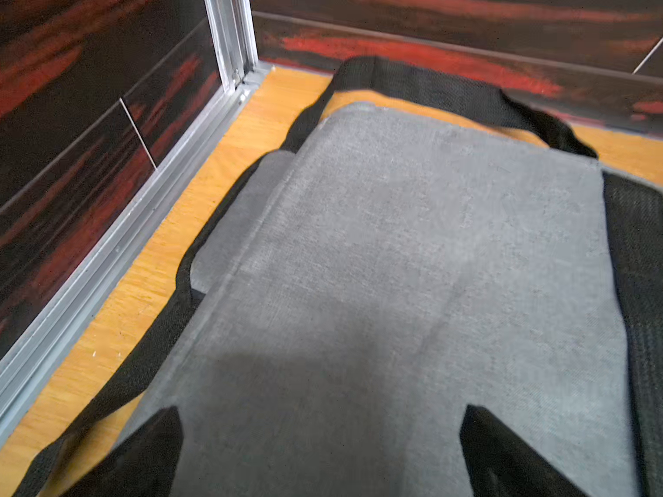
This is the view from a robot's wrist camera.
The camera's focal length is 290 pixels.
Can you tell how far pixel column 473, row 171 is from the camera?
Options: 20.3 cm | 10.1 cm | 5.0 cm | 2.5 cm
20.3 cm
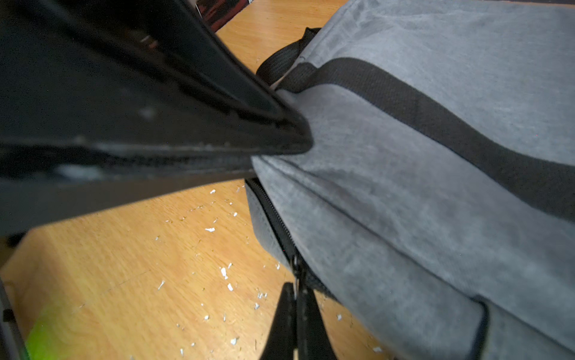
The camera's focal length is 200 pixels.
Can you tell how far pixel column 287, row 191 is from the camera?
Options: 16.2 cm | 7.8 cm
7.8 cm
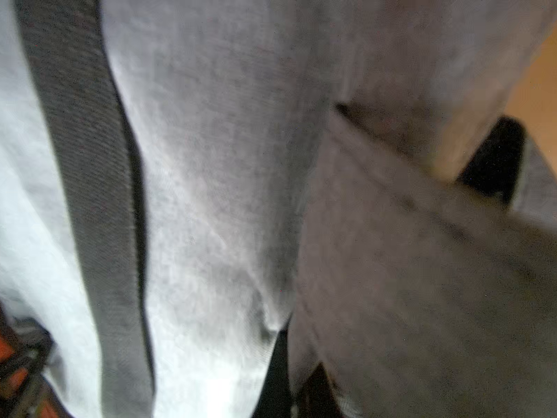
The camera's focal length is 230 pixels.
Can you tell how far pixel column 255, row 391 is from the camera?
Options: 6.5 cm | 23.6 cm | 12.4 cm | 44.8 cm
12.4 cm
